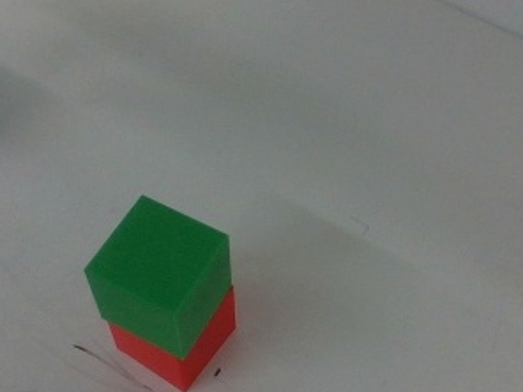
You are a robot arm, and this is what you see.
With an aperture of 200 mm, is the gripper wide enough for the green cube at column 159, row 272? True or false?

True.

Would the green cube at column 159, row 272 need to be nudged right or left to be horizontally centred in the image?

right

